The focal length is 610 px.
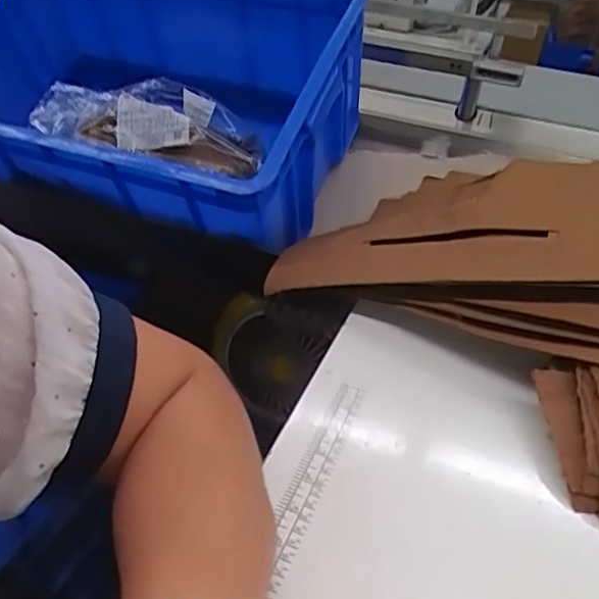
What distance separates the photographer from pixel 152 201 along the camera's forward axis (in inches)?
25.98

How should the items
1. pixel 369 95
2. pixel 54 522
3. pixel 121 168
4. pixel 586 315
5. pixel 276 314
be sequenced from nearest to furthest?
1. pixel 586 315
2. pixel 121 168
3. pixel 54 522
4. pixel 276 314
5. pixel 369 95

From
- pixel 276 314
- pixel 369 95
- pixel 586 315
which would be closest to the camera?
pixel 586 315

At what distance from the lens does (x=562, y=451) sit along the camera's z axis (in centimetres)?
42.3

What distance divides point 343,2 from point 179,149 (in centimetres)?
25.5

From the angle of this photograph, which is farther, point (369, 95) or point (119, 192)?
point (369, 95)

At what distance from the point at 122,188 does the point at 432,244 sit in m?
0.337

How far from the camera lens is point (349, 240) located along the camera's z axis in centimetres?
61.0

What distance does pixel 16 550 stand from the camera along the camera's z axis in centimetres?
67.5

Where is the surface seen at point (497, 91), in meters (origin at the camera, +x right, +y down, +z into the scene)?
(0.271, -0.285, 0.832)

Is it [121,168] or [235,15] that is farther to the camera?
[235,15]

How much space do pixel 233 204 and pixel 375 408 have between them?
0.247 metres

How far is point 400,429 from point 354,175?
0.438m

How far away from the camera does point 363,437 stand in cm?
52.2

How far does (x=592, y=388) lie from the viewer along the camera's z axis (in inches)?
17.25

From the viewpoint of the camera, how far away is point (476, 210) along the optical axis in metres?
0.566

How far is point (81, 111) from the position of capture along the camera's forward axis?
0.779 meters

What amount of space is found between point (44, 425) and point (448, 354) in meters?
0.339

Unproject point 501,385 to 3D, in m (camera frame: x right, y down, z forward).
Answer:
(0.163, 0.069, 0.489)

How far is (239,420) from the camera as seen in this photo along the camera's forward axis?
0.359 meters

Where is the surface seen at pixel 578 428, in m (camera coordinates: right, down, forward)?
(0.197, 0.091, 0.428)

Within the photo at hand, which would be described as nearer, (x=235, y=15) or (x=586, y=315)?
(x=586, y=315)

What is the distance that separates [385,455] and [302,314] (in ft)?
1.063
